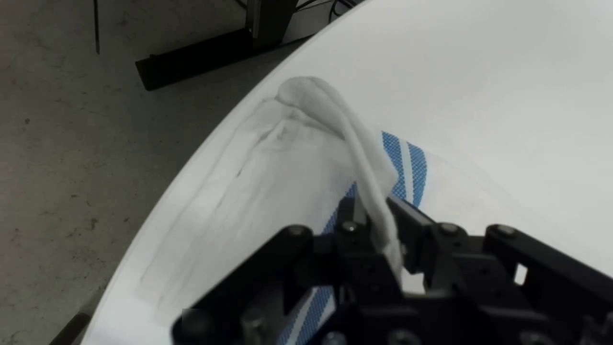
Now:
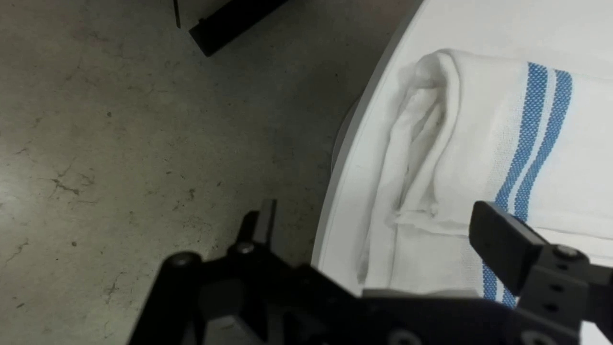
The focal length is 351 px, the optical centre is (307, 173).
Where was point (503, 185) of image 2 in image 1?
hidden
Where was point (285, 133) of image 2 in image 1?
hidden
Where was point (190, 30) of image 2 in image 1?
[137, 62]
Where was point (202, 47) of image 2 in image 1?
[145, 81]
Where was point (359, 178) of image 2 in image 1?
[155, 244]
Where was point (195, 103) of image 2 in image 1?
[124, 132]
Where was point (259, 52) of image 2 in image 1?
[204, 99]
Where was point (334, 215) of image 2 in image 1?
[118, 279]
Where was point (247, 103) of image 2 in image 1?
[179, 144]
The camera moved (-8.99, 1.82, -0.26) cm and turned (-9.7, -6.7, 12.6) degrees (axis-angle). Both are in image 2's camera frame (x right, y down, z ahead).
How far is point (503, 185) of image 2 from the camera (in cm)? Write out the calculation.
Same point in image 1: hidden, so can't triangulate
Estimated depth ≈ 21.4 cm
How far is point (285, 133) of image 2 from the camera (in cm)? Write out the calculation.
Same point in image 1: hidden, so can't triangulate
Estimated depth ≈ 92.5 cm
